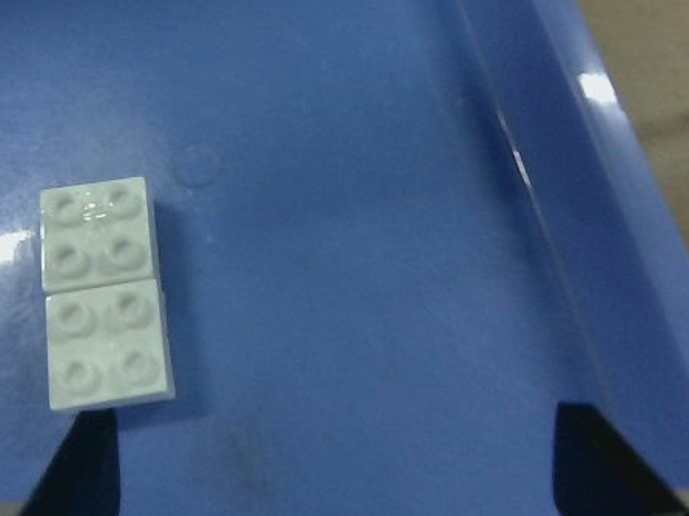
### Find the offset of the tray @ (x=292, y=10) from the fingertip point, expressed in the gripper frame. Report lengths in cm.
Left by 0.8 cm, up by 10.7 cm, forward by 12.1 cm

